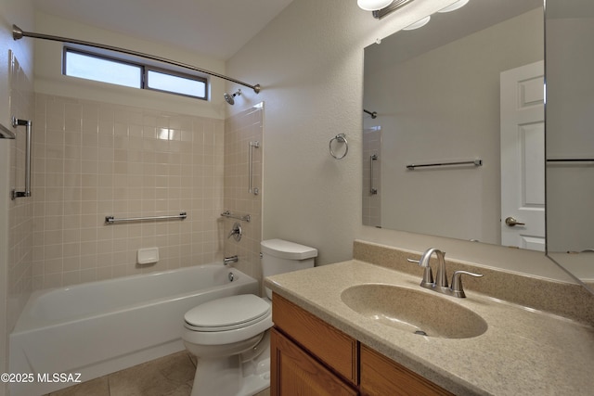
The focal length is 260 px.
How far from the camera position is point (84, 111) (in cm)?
225

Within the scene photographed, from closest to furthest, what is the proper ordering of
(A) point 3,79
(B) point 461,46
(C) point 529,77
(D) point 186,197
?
(C) point 529,77 < (B) point 461,46 < (A) point 3,79 < (D) point 186,197

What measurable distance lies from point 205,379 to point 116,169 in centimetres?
193

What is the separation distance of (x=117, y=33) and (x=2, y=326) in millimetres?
2337

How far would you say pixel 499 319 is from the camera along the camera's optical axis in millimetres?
755

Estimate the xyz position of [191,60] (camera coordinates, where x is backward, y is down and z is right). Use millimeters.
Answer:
(-2697, -1408, -1080)

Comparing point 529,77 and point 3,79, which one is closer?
point 529,77

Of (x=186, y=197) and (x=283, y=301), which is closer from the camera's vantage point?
(x=283, y=301)

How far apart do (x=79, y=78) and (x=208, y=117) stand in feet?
3.56

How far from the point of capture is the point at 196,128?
9.09ft

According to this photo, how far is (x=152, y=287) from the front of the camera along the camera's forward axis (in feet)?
7.94

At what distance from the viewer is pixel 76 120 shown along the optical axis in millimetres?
2217

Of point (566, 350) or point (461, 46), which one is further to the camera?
point (461, 46)

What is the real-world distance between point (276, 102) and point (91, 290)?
2.16m

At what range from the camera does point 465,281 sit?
98 cm

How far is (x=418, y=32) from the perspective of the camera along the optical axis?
1.15m

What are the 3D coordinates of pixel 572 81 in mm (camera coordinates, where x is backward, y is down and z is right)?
(-682, -303, 713)

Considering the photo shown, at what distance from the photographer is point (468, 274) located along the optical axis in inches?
35.1

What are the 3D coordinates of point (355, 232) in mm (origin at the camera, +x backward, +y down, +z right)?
(-1430, 187, 315)

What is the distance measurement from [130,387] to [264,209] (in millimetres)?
1457

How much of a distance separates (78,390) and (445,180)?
2.40 meters

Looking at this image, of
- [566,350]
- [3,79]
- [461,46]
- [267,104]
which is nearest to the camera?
[566,350]

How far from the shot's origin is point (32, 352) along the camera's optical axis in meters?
1.51
